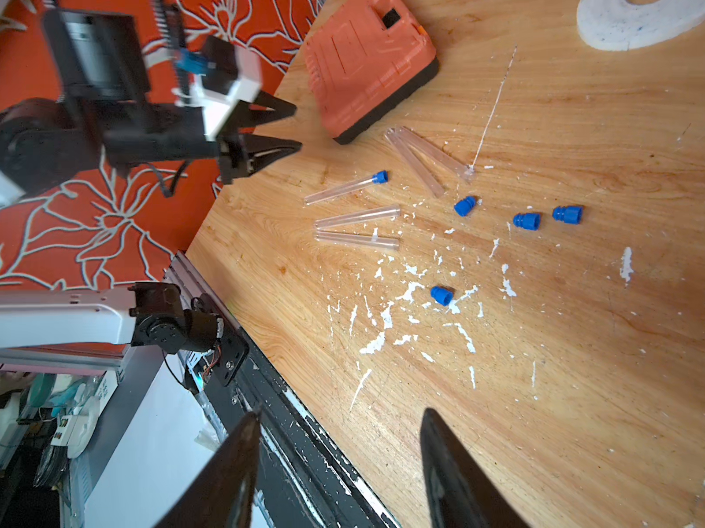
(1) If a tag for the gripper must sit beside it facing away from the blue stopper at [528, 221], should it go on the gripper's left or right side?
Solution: left
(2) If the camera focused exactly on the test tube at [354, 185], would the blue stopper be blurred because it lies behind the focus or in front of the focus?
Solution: in front of the focus
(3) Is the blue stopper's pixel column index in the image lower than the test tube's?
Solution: no
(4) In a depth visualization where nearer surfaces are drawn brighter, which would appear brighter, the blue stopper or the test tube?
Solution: the blue stopper
